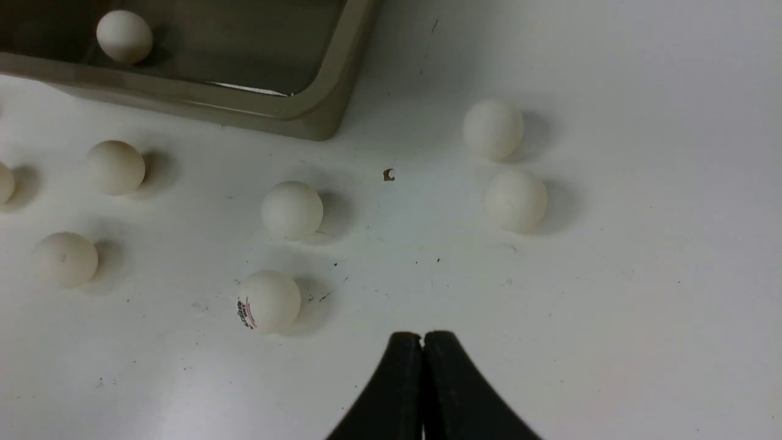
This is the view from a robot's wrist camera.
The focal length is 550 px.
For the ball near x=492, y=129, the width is 4.0 centimeters.
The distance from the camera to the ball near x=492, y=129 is 35.8 centimeters.
